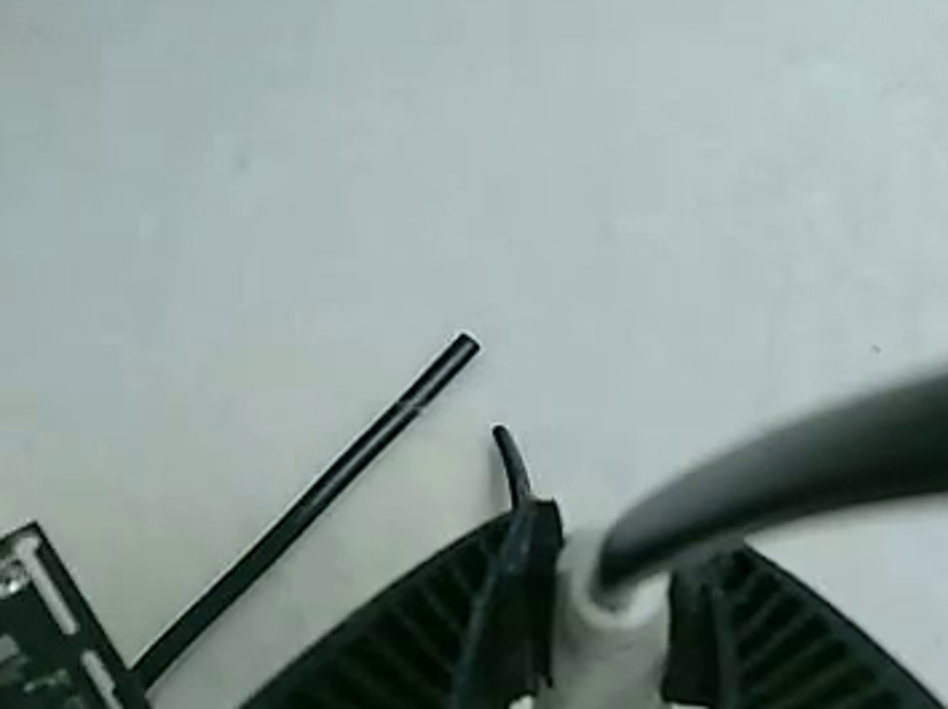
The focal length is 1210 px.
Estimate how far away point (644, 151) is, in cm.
27.3
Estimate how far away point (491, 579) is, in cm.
12.0
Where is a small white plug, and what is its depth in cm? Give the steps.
Position in the image: (598, 670)
Edges: (552, 646), (668, 646)
Size in pixels = 668 - 552 = 116 px
Physical size ≈ 1.2 cm
Distance from the camera = focal length · physical size / size in pixels = 1210 · 1.2 / 116 = 12.5 cm
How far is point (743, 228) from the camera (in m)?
0.261
